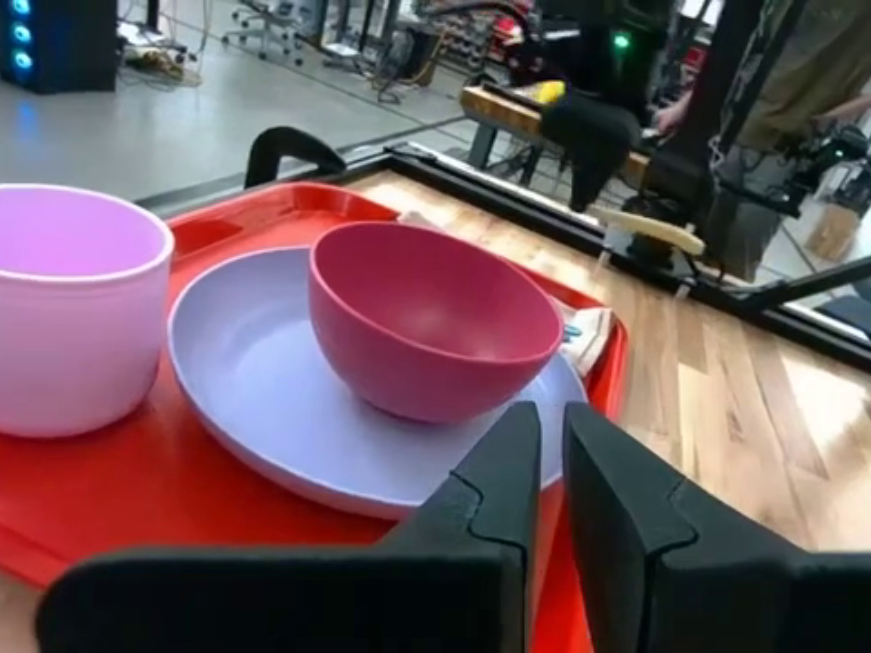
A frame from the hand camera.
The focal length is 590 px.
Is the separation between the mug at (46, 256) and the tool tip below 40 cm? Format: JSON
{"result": true}
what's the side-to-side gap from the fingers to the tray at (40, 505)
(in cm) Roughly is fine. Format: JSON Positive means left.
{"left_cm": 20}
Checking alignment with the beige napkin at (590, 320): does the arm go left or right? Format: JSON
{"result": "right"}
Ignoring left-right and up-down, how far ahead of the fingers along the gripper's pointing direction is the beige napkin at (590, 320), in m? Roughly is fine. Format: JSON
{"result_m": 0.41}
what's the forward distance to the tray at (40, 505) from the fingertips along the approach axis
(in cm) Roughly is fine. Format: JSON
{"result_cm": 11}
